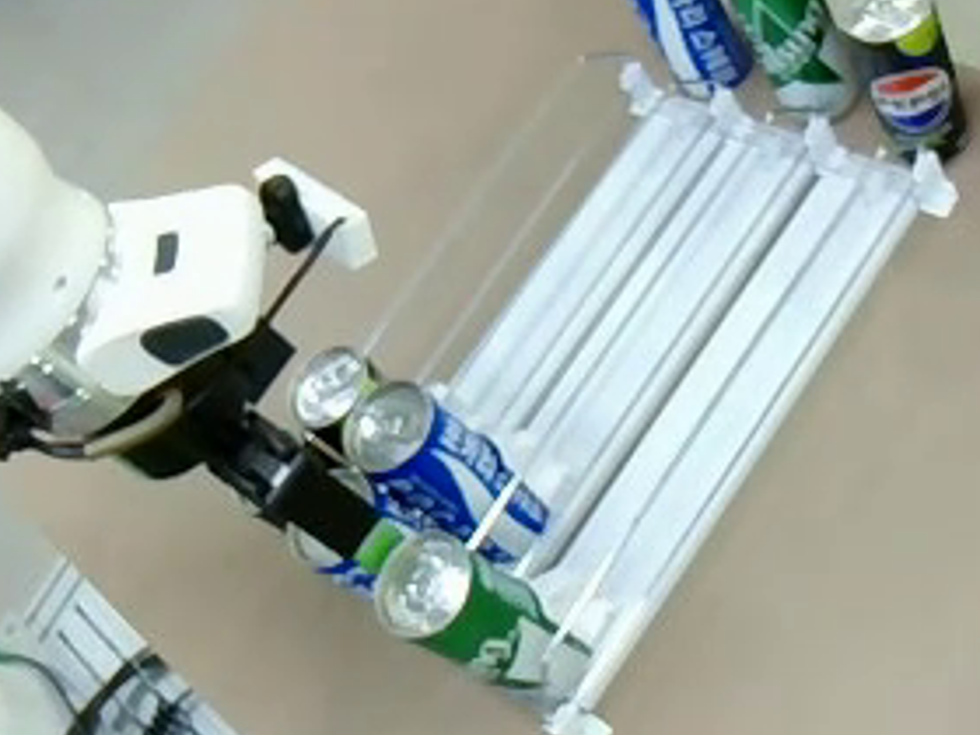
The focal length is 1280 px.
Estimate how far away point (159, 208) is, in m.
0.475
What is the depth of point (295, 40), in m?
1.051
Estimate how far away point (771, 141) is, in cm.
76.7
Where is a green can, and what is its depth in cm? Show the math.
Position in the image: (453, 603)
Edge pixels: (460, 664), (507, 570)
Span in pixels = √((507 - 460)² + (664 - 570)²) = 105 px
Actual span ≈ 5.0 cm
Depth = focal length · actual span / span in pixels = 1280 · 5.0 / 105 = 61.0 cm
